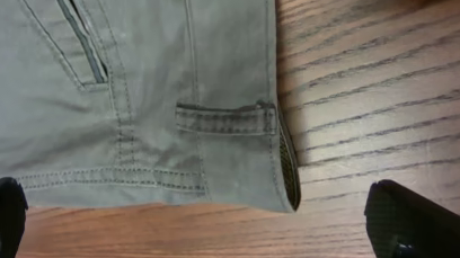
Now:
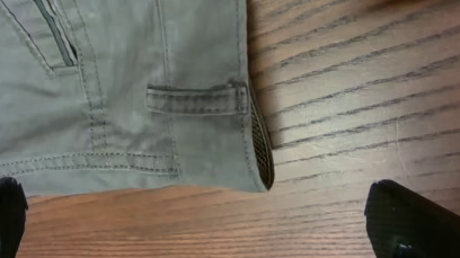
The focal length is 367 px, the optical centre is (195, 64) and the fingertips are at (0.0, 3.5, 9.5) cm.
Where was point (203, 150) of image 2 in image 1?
[230, 169]
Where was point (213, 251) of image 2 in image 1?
out of view
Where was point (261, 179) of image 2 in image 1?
[288, 200]
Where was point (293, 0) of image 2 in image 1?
[323, 23]
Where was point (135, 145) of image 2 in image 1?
[163, 162]
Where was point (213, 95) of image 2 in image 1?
[242, 115]
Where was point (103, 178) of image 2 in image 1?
[129, 193]
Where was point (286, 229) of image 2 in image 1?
[312, 248]
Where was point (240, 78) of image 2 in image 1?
[269, 99]
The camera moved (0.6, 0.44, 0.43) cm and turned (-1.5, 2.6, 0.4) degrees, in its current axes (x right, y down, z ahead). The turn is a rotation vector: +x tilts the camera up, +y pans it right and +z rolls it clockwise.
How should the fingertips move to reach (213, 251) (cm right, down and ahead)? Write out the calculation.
In image 1: out of view, so can't triangulate
Depth ≈ 22.0 cm
Right of the camera = (x − centre x) × depth ÷ focal length = (213 − 195) × 22.0 ÷ 367 = 1.1 cm
Down from the camera = (y − centre y) × depth ÷ focal length = (251 − 64) × 22.0 ÷ 367 = 11.2 cm
Offset = (right, down, depth) − fingertips = (1.1, 11.2, 22.0) − (0.0, 3.5, 9.5) = (1.1, 7.7, 12.5) cm
Would the fingertips close on that exact spot? no
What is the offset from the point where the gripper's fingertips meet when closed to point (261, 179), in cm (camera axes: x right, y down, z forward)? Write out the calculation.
In image 1: (288, 200)
Lens distortion: small, but the point shifts too little to triangulate reliably
Depth ≈ 15.6 cm
Right of the camera = (x − centre x) × depth ÷ focal length = (261 − 195) × 15.6 ÷ 367 = 2.8 cm
Down from the camera = (y − centre y) × depth ÷ focal length = (179 − 64) × 15.6 ÷ 367 = 4.9 cm
Offset = (right, down, depth) − fingertips = (2.8, 4.9, 15.6) − (0.0, 3.5, 9.5) = (2.8, 1.4, 6.1) cm
Would the fingertips close on that exact spot? no
